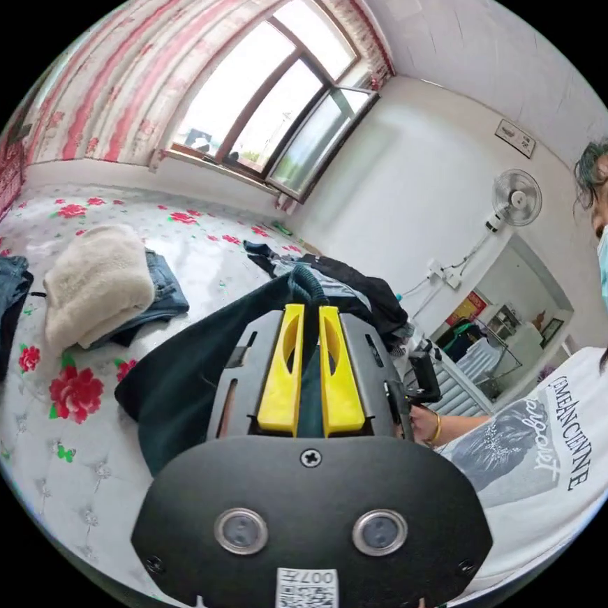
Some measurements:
Where along the depth axis is the spot at [432, 193], counting from the camera (inches)? A rough figure will do. Return JSON.
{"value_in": 57}
Is the spot at [433, 296] more remote from the camera than the spot at [154, 237]? Return JSON.
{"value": true}
How far apart are the spot at [433, 296] and the spot at [181, 239] in real space, point to point (inches)? A rough figure will do. Return JSON.
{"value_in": 80}
Please compute the straight-line distance between the spot at [176, 165] and the spot at [163, 262]. I need it in inches. A rough figure will do. Return JSON.
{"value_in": 45}
In this image, is the spot at [181, 239] over 70 in away from the camera? Return JSON.
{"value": false}
